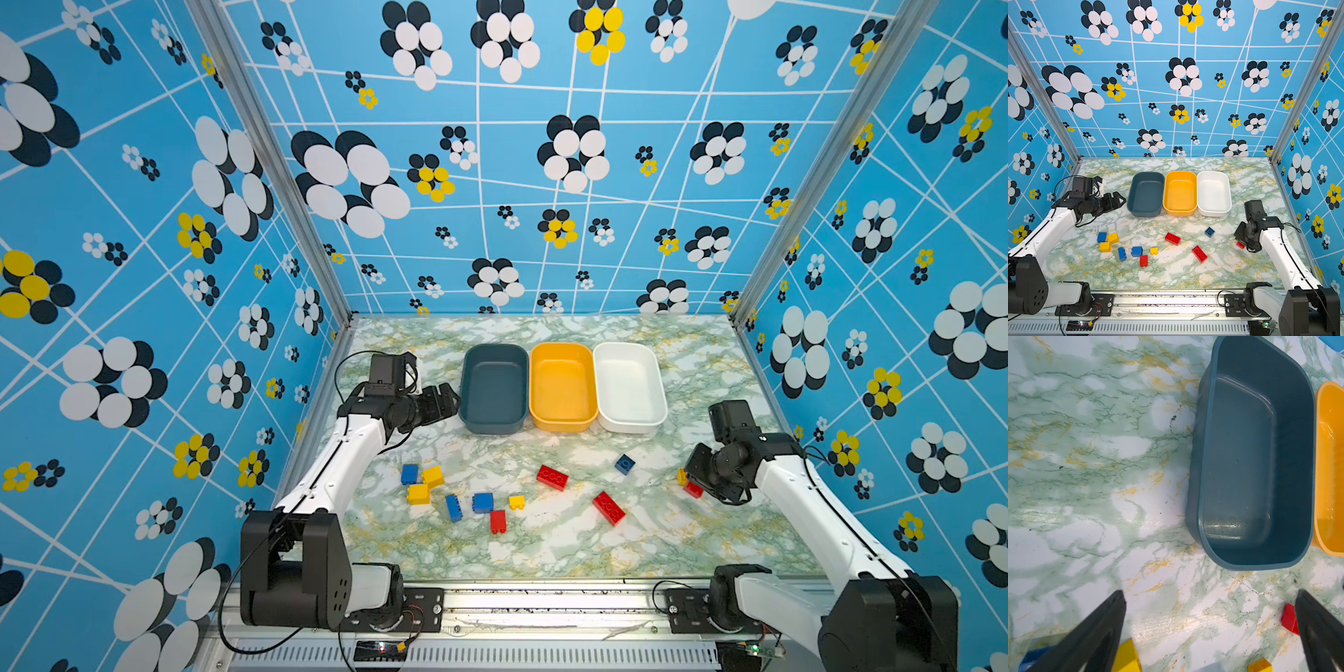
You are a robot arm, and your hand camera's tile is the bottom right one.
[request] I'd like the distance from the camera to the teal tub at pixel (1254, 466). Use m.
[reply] 0.263
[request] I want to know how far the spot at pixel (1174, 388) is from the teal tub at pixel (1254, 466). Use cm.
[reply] 14.9
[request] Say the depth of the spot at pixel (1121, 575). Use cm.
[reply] 21.1
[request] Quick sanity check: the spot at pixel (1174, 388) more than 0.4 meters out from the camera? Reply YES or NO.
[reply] NO
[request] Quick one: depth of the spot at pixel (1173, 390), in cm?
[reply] 22.9
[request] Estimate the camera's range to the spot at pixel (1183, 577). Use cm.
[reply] 23.2
